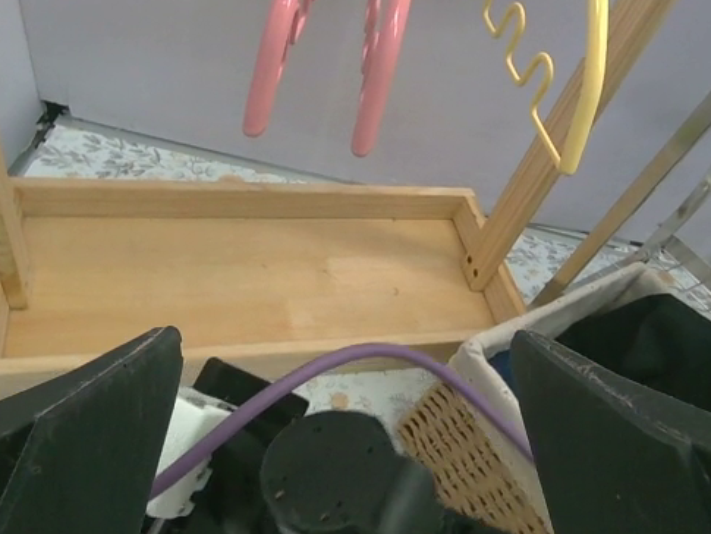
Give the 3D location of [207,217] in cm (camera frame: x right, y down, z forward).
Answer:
(-18.0, -6.0, 69.9)

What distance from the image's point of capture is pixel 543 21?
669mm

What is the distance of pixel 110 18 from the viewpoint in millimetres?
676

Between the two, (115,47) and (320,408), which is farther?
(115,47)

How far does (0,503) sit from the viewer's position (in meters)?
0.07

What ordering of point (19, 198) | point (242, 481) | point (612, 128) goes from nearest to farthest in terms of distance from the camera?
1. point (242, 481)
2. point (19, 198)
3. point (612, 128)

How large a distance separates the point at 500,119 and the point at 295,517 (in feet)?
2.17

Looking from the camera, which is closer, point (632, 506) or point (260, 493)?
point (632, 506)

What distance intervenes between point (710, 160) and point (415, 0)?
47.6cm

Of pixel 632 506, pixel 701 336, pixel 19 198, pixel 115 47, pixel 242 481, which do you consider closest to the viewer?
pixel 632 506

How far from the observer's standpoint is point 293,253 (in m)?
0.70

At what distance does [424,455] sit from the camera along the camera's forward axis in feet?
1.82

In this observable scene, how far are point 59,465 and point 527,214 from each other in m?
0.61

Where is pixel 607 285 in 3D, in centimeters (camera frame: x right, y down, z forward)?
(24.2, 1.8, 55.1)

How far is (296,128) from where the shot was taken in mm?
786

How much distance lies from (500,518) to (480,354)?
14.8cm

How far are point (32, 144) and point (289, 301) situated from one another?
0.40 metres

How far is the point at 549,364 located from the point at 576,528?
3.3 cm

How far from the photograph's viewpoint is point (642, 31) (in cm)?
48.1

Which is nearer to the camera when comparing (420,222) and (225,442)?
(225,442)

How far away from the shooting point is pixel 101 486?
10.3cm

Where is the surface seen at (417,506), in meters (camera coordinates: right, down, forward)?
(0.024, 0.094, 0.223)

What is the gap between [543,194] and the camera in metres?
0.62
